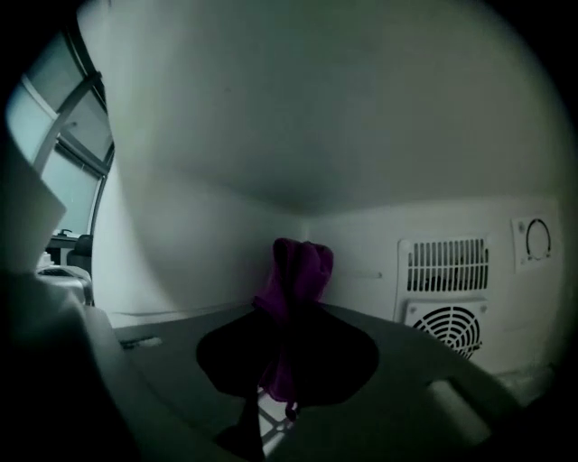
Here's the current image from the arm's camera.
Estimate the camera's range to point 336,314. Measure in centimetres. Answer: 7.8
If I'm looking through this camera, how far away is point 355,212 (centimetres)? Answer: 14.1
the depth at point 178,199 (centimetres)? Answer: 8.2
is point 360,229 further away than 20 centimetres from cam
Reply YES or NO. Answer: NO
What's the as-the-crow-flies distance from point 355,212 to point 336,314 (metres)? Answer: 0.107
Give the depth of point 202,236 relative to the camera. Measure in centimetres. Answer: 9.7
